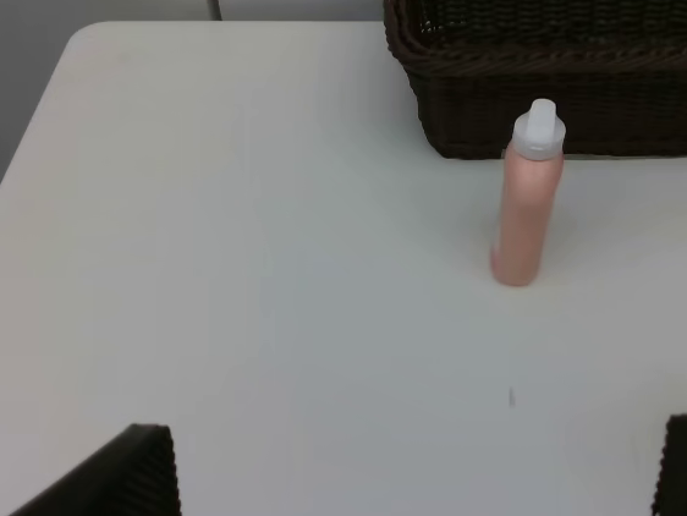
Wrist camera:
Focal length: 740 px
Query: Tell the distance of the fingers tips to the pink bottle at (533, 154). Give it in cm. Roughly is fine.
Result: 29 cm
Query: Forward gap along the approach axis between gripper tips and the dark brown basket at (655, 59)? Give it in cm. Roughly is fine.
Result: 37 cm
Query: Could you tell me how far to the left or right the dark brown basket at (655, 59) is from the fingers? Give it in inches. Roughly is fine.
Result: right 6 in
